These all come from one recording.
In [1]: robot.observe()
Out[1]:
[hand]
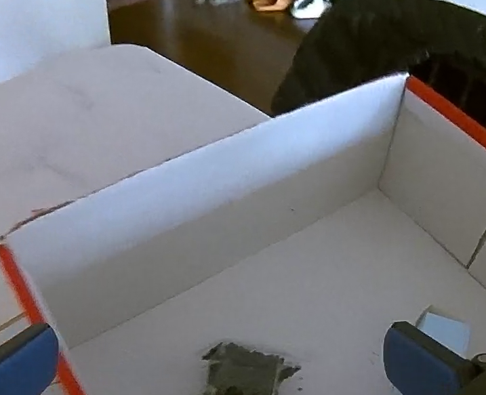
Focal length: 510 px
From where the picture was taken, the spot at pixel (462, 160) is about 31.5 centimetres away.
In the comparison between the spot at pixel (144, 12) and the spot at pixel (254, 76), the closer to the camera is the spot at pixel (254, 76).
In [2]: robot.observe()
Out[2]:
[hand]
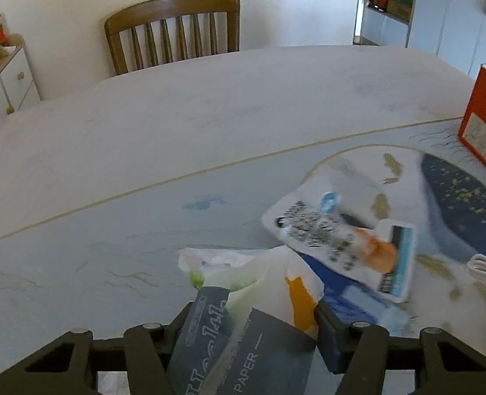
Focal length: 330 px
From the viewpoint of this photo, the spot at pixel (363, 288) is 20.3 centimetres away.
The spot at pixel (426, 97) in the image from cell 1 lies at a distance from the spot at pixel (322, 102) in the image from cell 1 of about 8.0 centimetres.
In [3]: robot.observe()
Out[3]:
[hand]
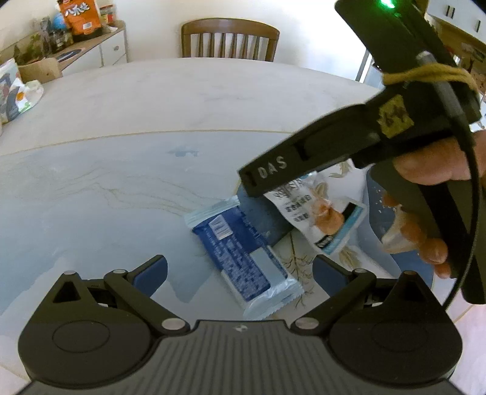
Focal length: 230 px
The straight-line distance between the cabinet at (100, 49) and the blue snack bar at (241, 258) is 91.4 centimetres.
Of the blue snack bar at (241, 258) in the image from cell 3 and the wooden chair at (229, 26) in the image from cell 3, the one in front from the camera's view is the blue snack bar.
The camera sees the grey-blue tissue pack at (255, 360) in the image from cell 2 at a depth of 10.0 centimetres.
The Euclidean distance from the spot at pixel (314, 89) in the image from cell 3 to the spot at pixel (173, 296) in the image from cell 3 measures 43.3 centimetres.
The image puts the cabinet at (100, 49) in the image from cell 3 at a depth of 58.3 centimetres.
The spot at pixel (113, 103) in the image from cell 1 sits 47.7 centimetres from the camera.
